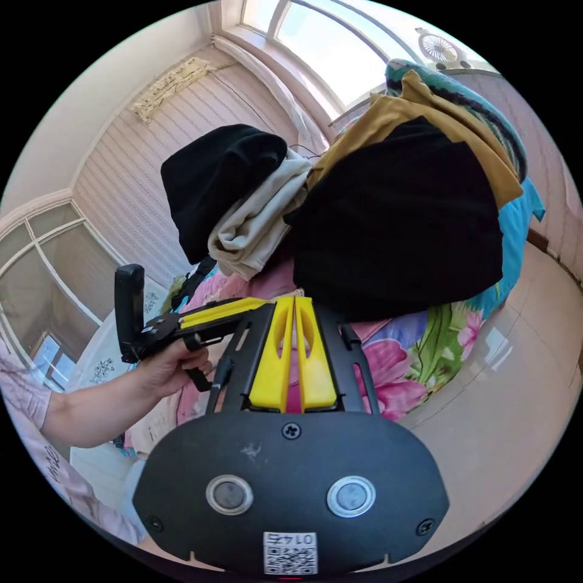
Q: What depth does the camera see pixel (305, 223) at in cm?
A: 26.1 cm
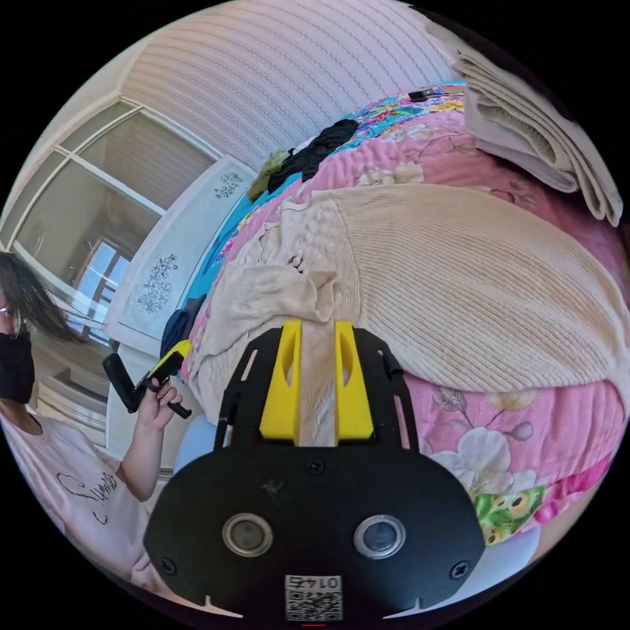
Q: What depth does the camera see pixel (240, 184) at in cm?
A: 163.6 cm
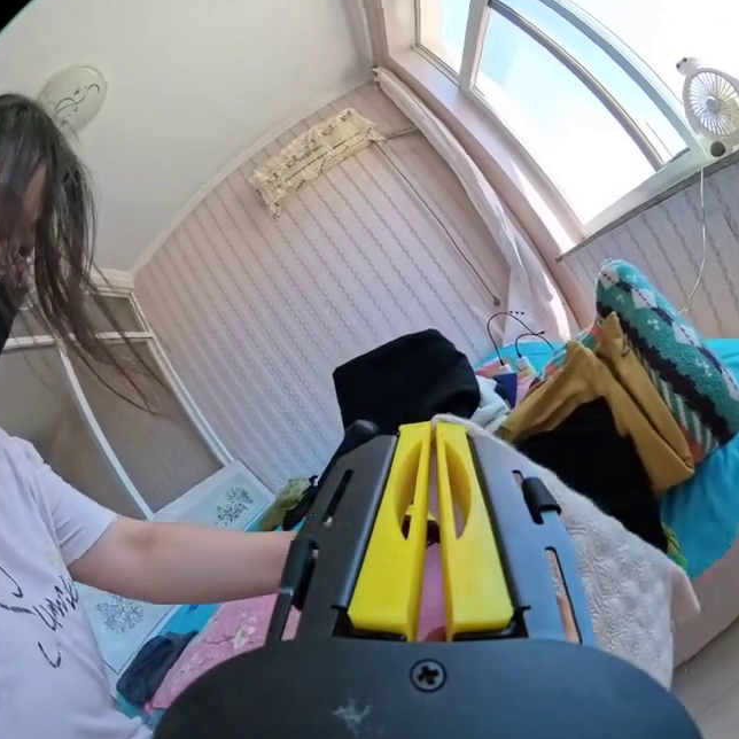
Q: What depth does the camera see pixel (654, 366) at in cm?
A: 29.6 cm
